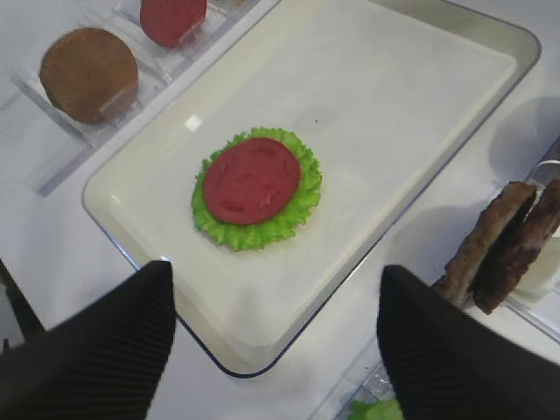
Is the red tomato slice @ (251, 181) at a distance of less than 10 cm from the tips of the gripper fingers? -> No.
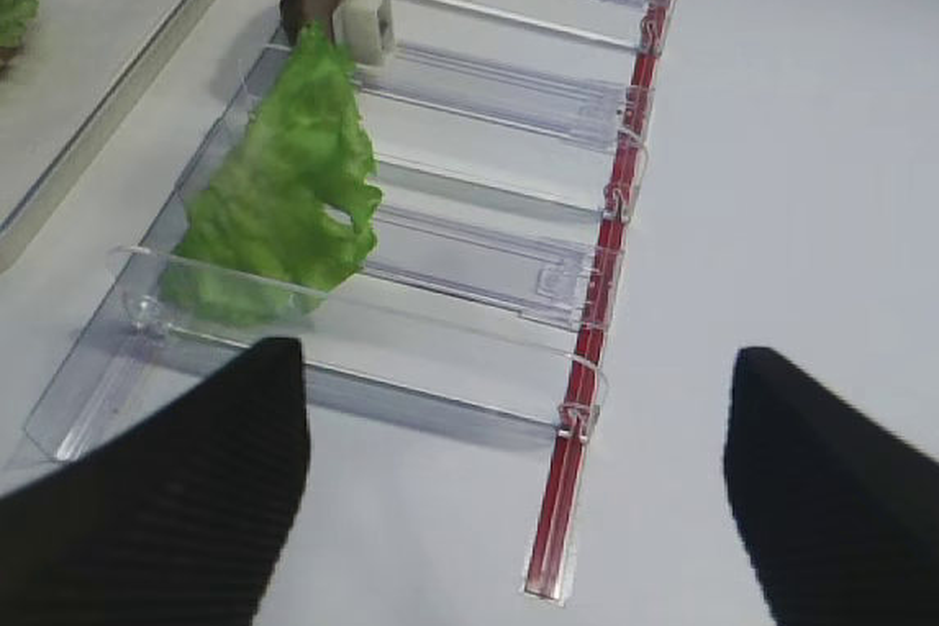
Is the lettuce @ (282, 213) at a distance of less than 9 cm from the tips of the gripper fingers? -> No.
